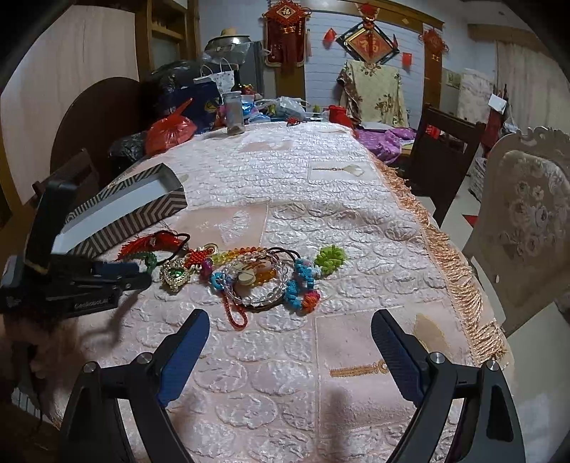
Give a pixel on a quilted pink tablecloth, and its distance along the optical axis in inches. (285, 374), 5.6 inches
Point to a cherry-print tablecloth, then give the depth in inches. Cherry-print tablecloth not visible
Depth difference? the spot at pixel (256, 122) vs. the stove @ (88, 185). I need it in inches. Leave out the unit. Not in view
